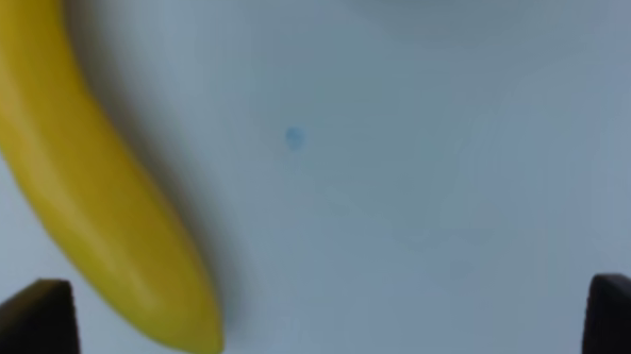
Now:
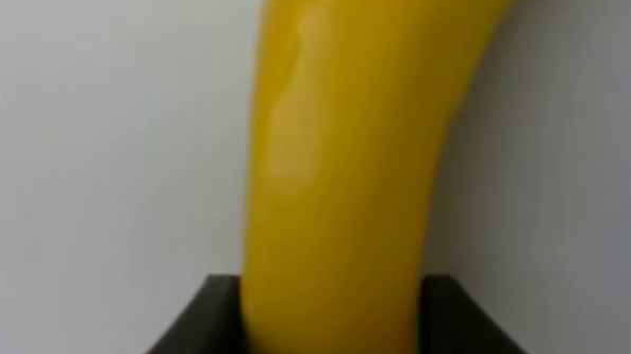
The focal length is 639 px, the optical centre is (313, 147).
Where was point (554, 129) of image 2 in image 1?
[189, 10]
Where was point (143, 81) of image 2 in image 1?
out of view
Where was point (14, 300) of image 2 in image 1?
out of view
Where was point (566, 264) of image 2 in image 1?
[216, 93]
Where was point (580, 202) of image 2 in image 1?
[214, 53]
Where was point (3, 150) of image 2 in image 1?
out of view
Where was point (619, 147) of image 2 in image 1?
[228, 17]
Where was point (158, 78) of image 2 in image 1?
out of view
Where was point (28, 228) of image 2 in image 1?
out of view
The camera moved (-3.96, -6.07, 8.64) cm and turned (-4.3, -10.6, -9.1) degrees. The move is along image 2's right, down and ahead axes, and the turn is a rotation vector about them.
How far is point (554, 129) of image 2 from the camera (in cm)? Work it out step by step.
Same point in image 1: (189, 10)
Lens distortion: small
Without the rotation = (189, 10) rotated by (4.3, 10.6, 9.1) degrees = (334, -47)
Parallax in x = 334 − 554 = -220 px
Pixels from centre = 334 − 313 = 21 px
Depth = (focal length × move right − pixels from centre × move ahead) ÷ parallax = (639 × (-3.96) − 21 × 8.64) ÷ (-220) = (-2530.44 − 181.44) ÷ (-220) = -2711.88 ÷ (-220) = 12.3 cm
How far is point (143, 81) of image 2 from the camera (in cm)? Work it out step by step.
Same point in image 1: out of view, so can't triangulate
Depth by eye ≈ 13.2 cm
